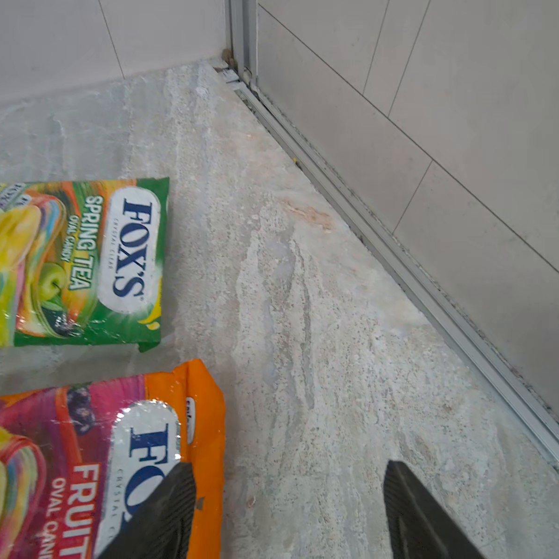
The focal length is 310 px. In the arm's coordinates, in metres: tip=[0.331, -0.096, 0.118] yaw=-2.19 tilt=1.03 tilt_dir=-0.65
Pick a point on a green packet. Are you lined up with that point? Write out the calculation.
Green packet: pixel (50, 266)
Where the gripper would land, going straight down: (273, 494)
Offset right in the picture ≈ -0.149 m
Offset up in the picture ≈ 0.121 m
Picture right, in the arm's axes = (cos(yaw), sin(yaw)) = (cos(-2.19), sin(-2.19)) = (-0.580, -0.814)
Picture up, in the arm's axes = (-sin(yaw), cos(yaw)) = (0.814, -0.580)
Move = offset right × picture right + offset up × picture up = -0.149 × (-0.580, -0.814) + 0.121 × (0.814, -0.580) = (0.185, 0.051) m
New position = tip + move = (0.331, -0.096) + (0.185, 0.051) = (0.516, -0.045) m
Length of the move = √(0.185² + 0.051²) = 0.192 m
Lined up (within 0.02 m)? 0.192 ≥ 0.02, so no
